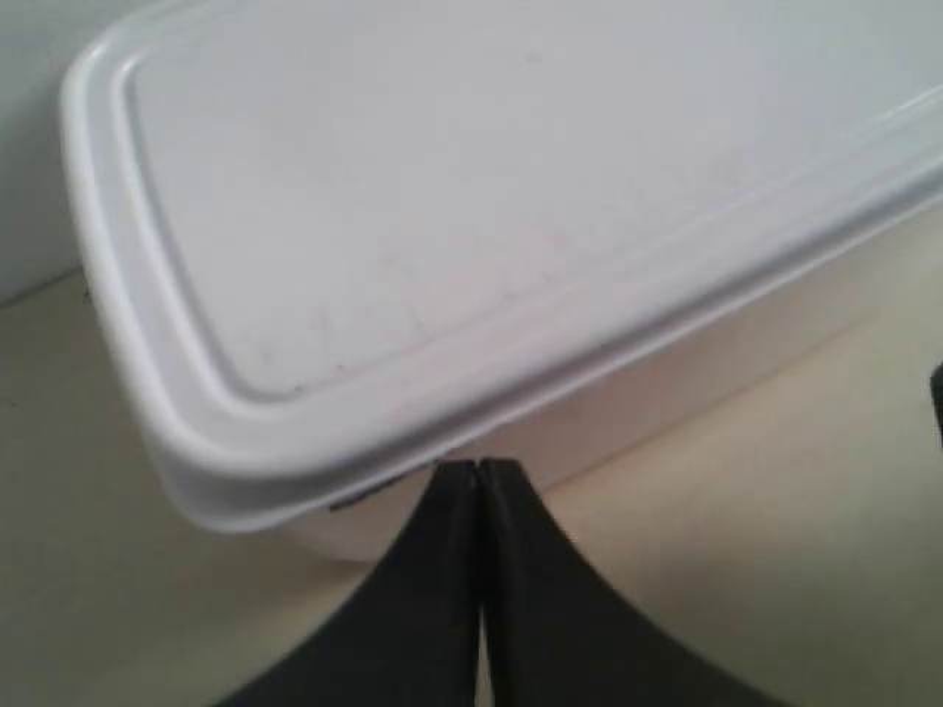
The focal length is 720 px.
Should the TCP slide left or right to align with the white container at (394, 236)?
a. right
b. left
b

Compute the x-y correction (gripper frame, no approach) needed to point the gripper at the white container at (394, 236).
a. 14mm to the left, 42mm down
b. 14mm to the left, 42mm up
b

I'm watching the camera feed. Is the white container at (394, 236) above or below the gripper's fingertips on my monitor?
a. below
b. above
b

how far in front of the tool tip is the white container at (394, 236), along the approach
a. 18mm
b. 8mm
a

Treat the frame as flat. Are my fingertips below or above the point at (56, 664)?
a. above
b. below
a

